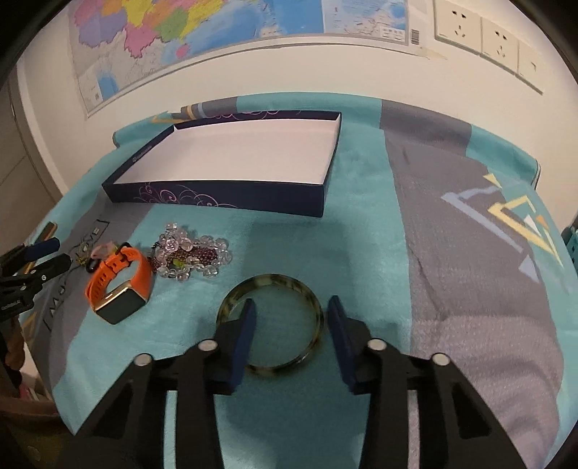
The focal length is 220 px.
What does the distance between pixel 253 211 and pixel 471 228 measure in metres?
0.20

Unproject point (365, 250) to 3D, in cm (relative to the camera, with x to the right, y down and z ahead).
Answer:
(5.3, 0.1, 15.0)

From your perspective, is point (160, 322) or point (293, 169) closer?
point (160, 322)

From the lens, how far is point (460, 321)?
0.11 m

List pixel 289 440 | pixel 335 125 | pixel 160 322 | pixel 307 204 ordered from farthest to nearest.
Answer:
pixel 335 125 > pixel 307 204 > pixel 160 322 > pixel 289 440

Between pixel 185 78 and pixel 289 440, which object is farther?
pixel 185 78

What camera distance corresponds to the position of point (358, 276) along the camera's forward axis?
0.14 m

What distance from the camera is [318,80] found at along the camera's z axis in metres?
0.29

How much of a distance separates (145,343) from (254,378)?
0.265 ft

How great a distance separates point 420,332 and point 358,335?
55 millimetres

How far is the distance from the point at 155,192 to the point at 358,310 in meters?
0.22

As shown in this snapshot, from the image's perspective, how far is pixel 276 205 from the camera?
175 millimetres

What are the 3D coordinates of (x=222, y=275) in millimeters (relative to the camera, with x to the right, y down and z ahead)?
(-47, 17, 148)

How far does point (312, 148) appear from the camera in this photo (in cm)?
24.7

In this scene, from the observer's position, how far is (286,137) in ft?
0.89

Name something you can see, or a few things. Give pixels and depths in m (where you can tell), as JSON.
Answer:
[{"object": "mottled green bangle", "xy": [285, 283]}, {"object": "map", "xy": [217, 36]}, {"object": "orange watch", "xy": [119, 278], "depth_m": 0.153}, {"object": "bead bracelet", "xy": [192, 254]}]

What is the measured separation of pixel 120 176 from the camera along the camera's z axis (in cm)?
24.0

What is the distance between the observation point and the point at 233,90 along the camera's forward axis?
330mm
